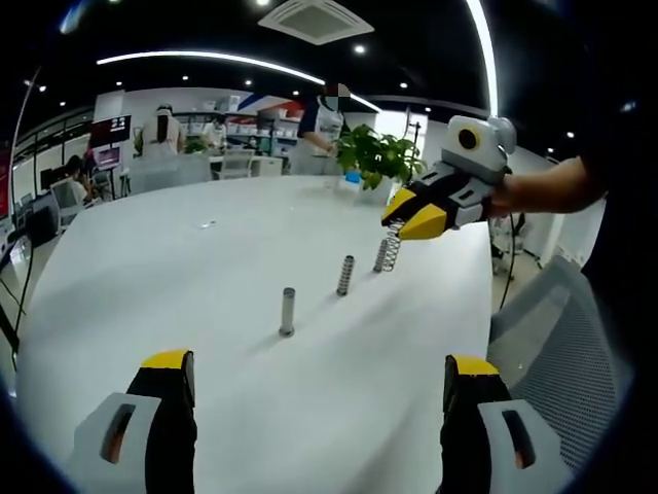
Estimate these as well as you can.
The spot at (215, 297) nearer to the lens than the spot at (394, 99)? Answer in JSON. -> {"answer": true}
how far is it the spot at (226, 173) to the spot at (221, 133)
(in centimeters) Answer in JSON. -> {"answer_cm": 89}
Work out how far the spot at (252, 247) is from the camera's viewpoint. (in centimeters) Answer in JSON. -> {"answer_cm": 39}
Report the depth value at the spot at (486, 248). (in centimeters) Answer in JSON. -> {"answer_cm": 62}
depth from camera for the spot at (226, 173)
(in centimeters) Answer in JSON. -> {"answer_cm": 250}
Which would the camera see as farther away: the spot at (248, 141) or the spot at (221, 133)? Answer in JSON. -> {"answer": "spot at (248, 141)"}
